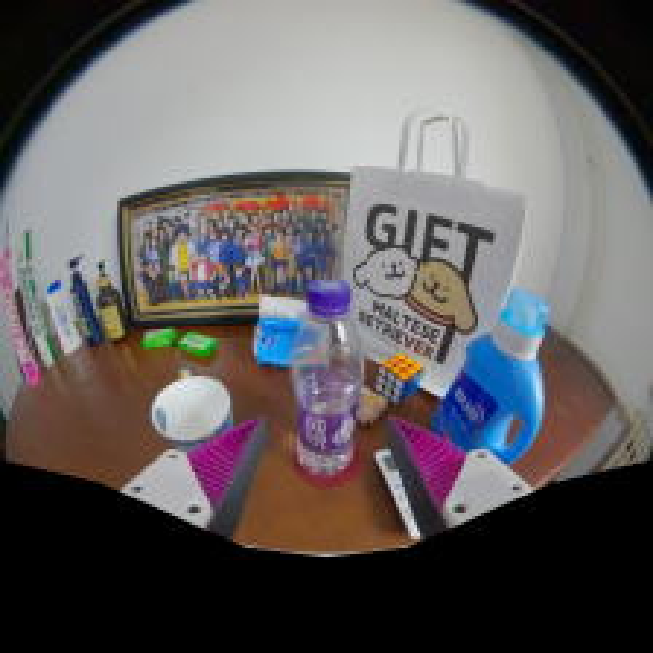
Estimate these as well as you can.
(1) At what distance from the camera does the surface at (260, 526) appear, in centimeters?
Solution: 21.1 centimeters
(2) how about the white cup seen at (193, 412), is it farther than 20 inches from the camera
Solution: No
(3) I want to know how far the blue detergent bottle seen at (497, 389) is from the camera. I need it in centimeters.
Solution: 21.8 centimeters
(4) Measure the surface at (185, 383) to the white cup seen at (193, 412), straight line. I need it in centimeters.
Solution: 4.1 centimeters
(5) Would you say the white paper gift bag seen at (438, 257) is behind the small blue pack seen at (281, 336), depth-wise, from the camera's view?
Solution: No
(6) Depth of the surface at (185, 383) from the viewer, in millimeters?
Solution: 265 millimeters
